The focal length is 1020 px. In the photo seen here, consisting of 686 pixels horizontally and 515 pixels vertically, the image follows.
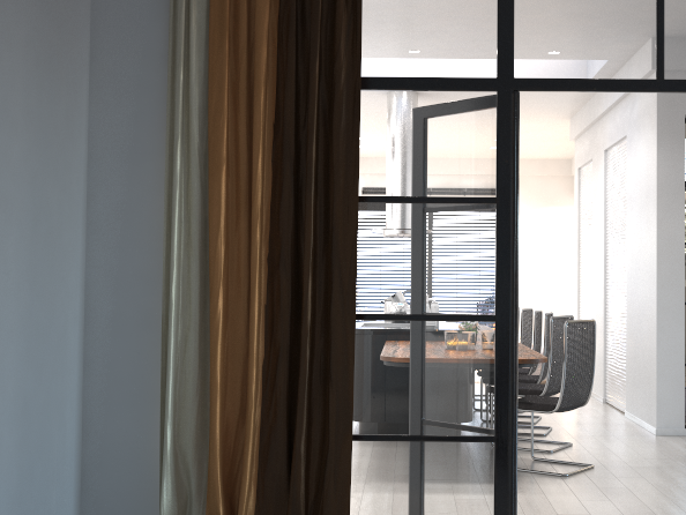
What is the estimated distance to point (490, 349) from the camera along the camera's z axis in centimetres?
442

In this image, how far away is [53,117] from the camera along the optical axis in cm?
393

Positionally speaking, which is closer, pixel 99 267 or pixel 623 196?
pixel 99 267

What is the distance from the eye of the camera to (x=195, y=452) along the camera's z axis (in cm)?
420

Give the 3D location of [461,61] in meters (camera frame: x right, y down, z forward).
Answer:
(0.52, -0.86, 4.47)

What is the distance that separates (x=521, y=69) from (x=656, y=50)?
60 cm

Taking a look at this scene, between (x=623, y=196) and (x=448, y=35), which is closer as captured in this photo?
(x=448, y=35)

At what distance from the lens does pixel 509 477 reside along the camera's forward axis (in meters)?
4.40

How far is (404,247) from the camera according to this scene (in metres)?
4.46

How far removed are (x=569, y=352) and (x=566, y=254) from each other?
34.1 ft

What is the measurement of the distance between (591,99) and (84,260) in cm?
817

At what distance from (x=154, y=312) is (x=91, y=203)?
1.72 ft

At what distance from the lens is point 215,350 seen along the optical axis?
13.6ft

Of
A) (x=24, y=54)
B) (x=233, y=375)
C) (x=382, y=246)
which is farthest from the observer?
(x=382, y=246)

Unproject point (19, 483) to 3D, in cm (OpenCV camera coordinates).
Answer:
(-112, 78, 363)

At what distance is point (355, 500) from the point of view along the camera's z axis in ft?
14.6

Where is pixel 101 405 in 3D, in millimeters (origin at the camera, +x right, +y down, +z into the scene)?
(-998, 614, 4304)

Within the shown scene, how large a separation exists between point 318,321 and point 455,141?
102 centimetres

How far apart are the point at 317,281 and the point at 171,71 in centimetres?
107

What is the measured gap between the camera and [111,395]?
4.30 meters

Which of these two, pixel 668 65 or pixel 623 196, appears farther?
pixel 623 196

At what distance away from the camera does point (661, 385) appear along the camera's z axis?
27.8ft

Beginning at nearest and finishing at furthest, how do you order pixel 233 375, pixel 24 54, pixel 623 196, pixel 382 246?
pixel 24 54 < pixel 233 375 < pixel 382 246 < pixel 623 196
